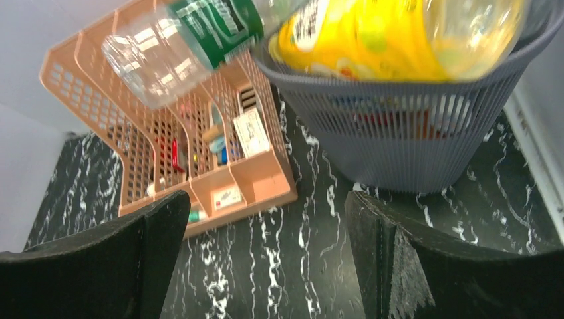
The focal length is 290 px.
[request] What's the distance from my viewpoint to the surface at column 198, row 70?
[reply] around 23.9 cm
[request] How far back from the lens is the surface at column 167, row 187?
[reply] around 57.6 cm
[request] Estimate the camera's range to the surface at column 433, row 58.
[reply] around 12.8 cm
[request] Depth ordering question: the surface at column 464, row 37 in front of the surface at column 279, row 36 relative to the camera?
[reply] yes
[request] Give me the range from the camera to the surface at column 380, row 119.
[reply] around 25.4 cm
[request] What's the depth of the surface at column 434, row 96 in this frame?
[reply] around 20.8 cm
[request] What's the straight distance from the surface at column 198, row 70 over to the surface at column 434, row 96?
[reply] around 18.5 cm
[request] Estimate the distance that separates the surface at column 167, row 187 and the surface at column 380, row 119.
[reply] around 45.9 cm
